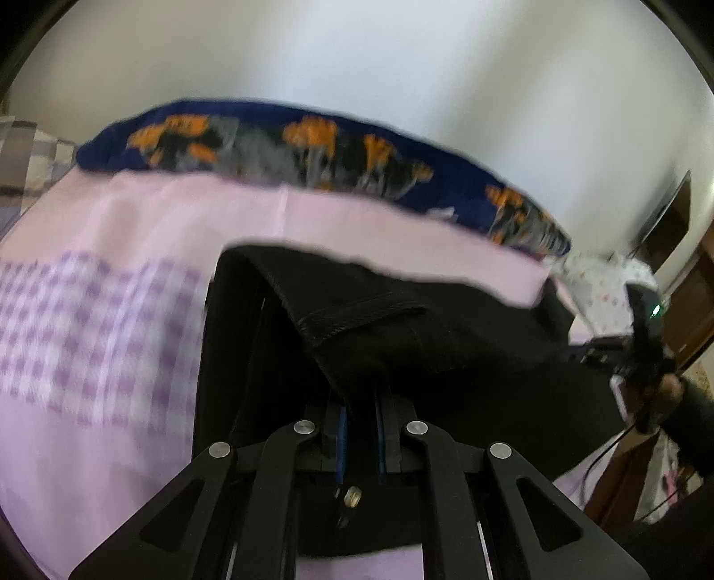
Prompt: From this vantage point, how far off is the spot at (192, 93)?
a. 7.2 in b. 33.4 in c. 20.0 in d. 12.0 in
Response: d.

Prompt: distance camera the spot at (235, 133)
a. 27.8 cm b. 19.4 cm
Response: a.

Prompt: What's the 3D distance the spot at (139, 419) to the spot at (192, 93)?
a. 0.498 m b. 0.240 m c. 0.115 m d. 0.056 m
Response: a.

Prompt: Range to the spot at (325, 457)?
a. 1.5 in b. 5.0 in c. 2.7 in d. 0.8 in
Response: c.

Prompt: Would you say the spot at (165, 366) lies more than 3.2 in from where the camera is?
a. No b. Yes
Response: b.

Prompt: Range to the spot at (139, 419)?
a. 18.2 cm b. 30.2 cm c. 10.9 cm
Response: c.

